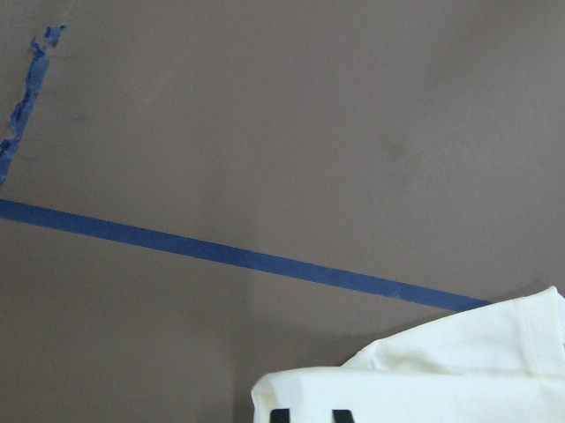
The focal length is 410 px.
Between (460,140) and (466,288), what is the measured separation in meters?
0.10

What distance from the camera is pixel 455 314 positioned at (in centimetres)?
24.0

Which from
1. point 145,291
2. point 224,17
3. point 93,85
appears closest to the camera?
point 145,291

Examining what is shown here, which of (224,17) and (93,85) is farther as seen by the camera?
(224,17)

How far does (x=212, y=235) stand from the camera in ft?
0.75

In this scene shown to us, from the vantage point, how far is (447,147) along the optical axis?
265 mm

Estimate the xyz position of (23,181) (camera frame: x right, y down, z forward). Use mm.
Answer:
(-140, -17, 222)

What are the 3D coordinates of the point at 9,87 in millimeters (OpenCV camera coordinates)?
(-156, -72, 233)

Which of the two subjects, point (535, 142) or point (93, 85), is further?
point (535, 142)

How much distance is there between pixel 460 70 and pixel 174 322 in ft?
0.81

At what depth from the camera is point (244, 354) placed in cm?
21.7

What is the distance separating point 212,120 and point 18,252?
126 millimetres

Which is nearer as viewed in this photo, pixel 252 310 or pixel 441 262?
pixel 252 310

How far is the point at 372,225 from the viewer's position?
245 millimetres

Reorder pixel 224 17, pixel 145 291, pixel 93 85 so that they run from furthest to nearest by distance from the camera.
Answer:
pixel 224 17 > pixel 93 85 > pixel 145 291

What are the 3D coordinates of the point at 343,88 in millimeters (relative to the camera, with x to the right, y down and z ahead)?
(39, -81, 264)

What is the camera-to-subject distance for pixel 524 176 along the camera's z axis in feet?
0.88

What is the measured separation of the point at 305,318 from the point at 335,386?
3.7 cm

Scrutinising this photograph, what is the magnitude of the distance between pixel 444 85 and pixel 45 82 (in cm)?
24.9

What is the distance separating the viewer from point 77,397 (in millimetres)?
202

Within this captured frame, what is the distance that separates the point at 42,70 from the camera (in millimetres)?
238

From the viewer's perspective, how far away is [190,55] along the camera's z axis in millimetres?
254

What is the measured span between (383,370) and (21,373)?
183 mm
